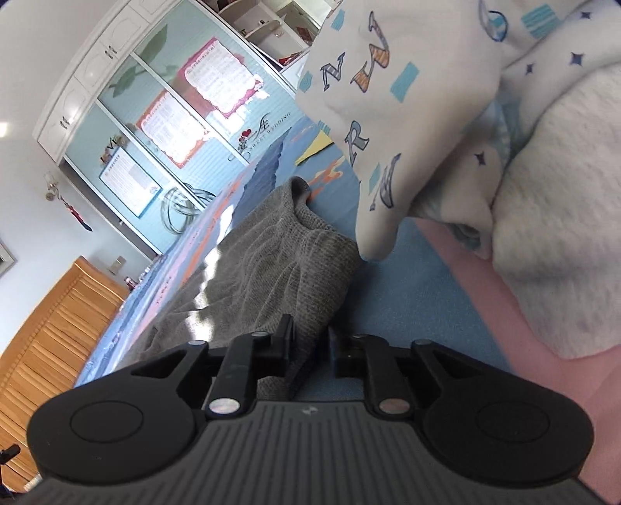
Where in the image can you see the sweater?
(272, 272)

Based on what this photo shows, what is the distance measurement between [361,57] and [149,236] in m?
2.994

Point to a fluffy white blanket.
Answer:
(563,233)

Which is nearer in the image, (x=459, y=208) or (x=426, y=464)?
(x=426, y=464)

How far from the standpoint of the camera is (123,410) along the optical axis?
4.8 centimetres

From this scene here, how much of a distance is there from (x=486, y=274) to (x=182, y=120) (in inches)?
103.20

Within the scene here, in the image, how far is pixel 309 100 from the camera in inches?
5.85

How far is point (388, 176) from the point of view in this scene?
0.275 feet

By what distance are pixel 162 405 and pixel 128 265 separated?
2909 mm

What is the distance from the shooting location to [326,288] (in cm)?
14.3

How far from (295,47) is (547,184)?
9.762 feet

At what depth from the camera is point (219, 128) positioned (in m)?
2.214

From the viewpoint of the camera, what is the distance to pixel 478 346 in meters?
0.095

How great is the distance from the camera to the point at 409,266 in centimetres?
15.5

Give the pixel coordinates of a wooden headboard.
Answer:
(47,330)

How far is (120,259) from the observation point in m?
2.326

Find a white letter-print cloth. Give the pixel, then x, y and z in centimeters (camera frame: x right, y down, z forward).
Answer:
(388, 97), at (2.6, -5.2, 8.5)

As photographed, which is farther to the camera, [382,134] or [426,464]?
[382,134]

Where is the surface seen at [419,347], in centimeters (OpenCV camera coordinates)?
(3.4, 2.9, 8.4)

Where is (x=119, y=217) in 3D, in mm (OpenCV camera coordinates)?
(-1946, -363, 2457)

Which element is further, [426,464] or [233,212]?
[233,212]
